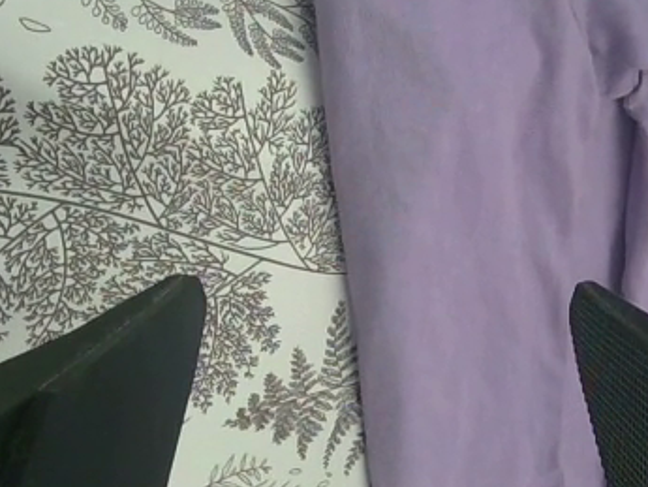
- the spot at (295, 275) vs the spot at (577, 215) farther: spot at (577, 215)
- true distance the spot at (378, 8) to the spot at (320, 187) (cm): 5.6
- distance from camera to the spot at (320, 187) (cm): 22.7
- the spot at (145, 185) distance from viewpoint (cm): 19.7
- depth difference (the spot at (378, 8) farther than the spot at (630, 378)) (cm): 10.0
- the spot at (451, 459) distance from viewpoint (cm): 31.8
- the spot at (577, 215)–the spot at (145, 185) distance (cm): 18.4
